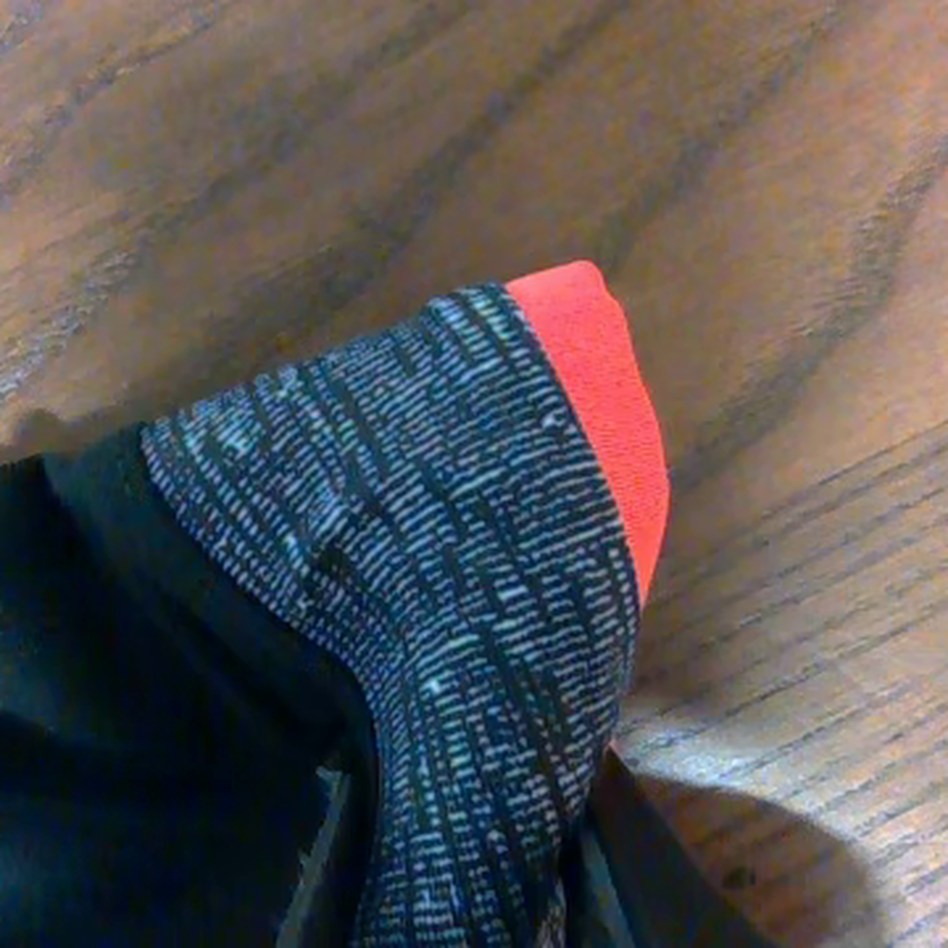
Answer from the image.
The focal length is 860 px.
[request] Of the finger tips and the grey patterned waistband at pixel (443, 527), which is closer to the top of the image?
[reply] The grey patterned waistband at pixel (443, 527)
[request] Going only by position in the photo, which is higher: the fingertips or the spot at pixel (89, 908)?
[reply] The fingertips
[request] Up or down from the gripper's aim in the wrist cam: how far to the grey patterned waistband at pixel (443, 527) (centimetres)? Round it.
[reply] Up 3cm
